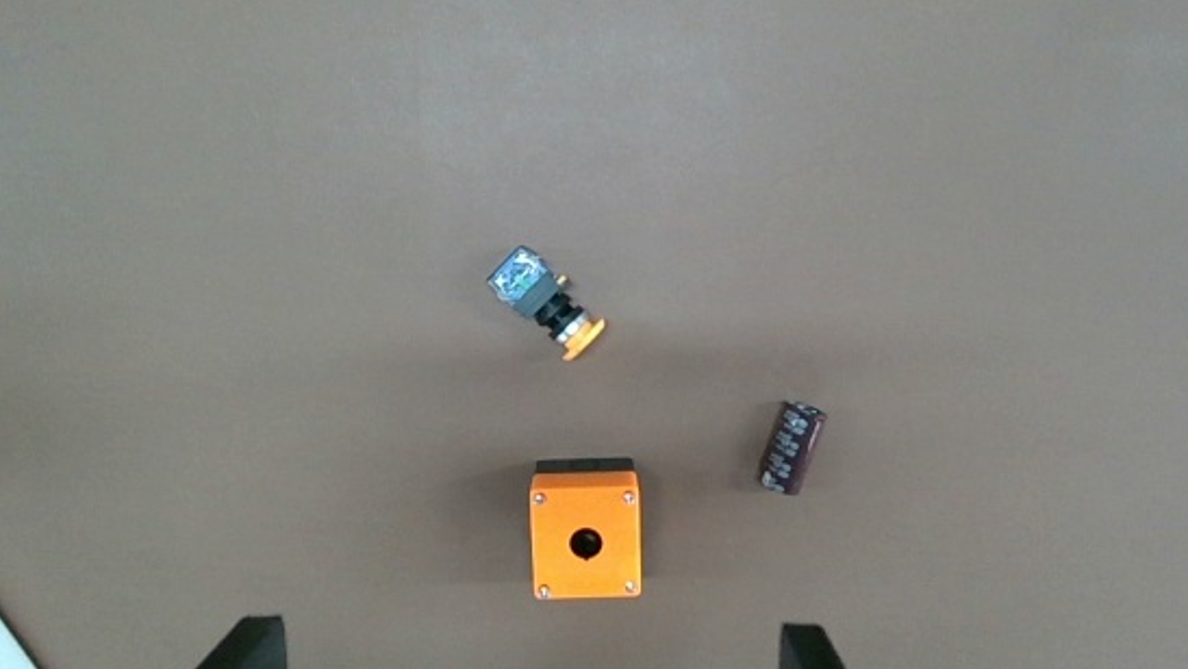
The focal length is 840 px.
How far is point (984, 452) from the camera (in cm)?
61.3
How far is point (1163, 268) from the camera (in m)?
0.590
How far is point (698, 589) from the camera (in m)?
0.631
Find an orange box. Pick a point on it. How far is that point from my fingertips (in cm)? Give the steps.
Where the fingertips would meet: at (540, 643), depth ~ 16.4 cm
Orange box: at (583, 498), depth ~ 55.4 cm
Forward = object depth - fingertip depth = 55.4 - 16.4 = 39.0 cm
Right of the fingertips ~ 0.2 cm
Down from the fingertips ~ 4.6 cm
Distance = sqrt(forward**2 + right**2 + down**2) = sqrt(39.0**2 + 0.2**2 + 4.6**2) = 39.3 cm
